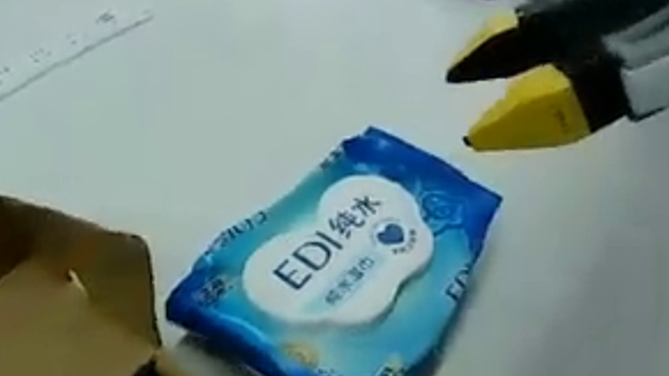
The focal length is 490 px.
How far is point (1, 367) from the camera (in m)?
0.17
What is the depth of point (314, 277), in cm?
23.8
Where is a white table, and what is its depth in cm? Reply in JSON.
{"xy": [236, 12], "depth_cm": 46.8}
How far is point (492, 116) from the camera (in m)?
0.18
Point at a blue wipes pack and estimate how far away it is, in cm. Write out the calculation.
Pixel: (337, 273)
Edges: (269, 205), (442, 344)
Size in the image = √((442 - 269)² + (344 - 205)²) = 222 px
Actual size ≈ 11.7 cm
Distance = focal length × actual size / size in the image = 490 × 11.7 / 222 = 25.8 cm
